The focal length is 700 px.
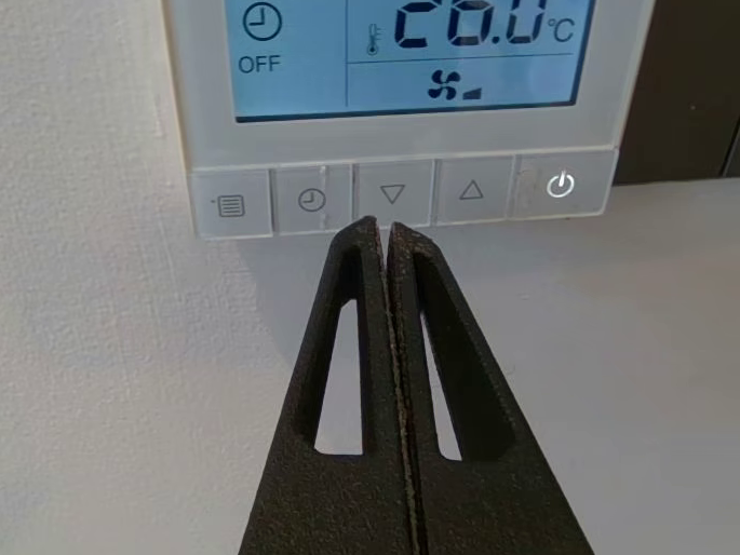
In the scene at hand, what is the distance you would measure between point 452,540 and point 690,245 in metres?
0.13

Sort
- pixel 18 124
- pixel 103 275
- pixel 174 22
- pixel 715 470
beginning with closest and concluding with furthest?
pixel 174 22 < pixel 18 124 < pixel 103 275 < pixel 715 470

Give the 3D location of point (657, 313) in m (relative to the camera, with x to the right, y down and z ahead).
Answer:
(0.073, 0.009, 0.184)

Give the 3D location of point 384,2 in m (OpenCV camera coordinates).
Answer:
(0.002, -0.046, 0.116)

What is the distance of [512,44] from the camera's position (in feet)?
0.40

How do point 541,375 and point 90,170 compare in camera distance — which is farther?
point 541,375

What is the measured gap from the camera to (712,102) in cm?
14.6

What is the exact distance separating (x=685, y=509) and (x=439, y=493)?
189mm

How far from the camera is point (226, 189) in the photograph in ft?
0.43

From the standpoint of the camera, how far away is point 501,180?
0.14 m

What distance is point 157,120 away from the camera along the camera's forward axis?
138 millimetres

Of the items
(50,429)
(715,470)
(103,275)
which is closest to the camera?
(103,275)

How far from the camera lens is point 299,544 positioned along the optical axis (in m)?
0.07

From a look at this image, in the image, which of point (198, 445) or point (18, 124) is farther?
point (198, 445)

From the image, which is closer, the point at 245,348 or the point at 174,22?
the point at 174,22

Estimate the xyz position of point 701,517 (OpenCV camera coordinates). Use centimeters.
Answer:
(10.8, 7.9, 23.7)

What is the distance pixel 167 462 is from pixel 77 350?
1.76 inches

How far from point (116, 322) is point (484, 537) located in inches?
4.64

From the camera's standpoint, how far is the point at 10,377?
0.549 feet

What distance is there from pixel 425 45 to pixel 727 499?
19.2 centimetres

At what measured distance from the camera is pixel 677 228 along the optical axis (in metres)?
0.17

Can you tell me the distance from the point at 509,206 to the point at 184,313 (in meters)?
0.08

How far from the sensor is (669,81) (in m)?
0.14
